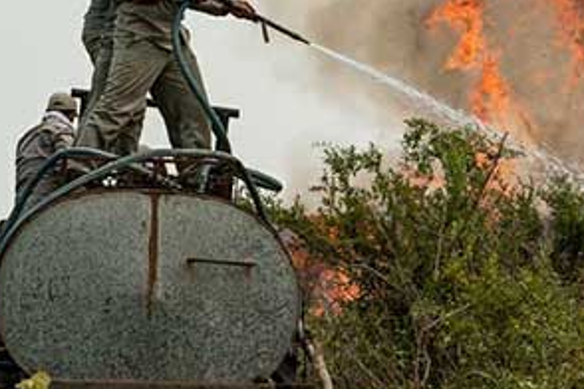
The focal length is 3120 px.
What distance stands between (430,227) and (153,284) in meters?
11.0

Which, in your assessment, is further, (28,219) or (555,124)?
(555,124)

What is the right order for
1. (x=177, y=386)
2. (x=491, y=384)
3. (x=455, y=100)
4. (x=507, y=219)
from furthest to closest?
1. (x=455, y=100)
2. (x=507, y=219)
3. (x=491, y=384)
4. (x=177, y=386)

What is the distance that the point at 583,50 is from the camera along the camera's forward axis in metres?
65.7

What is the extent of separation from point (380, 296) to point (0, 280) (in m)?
11.1

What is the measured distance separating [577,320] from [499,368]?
897mm

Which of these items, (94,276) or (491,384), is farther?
(491,384)

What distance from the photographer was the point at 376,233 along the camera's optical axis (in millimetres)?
26188

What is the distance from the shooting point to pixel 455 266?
72.2 feet

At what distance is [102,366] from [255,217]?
1143 millimetres

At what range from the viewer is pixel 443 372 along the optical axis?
20915mm

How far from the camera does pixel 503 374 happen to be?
19095 millimetres

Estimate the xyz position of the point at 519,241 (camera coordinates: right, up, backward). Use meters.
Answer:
(2.00, -0.41, -27.43)

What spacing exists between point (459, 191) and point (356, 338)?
282 cm

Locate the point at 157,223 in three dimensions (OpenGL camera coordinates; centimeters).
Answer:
(-62, -13, -1452)

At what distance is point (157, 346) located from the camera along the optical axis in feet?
47.5

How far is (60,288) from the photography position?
14.3 m

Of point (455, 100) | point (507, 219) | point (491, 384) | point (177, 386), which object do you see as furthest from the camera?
point (455, 100)

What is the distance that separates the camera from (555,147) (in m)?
61.7

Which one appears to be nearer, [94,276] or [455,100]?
[94,276]

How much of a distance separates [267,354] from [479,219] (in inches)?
425

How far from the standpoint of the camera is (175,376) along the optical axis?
47.7 feet

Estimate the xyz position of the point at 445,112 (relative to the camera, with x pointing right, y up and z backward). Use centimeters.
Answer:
(150, 80, -3041)
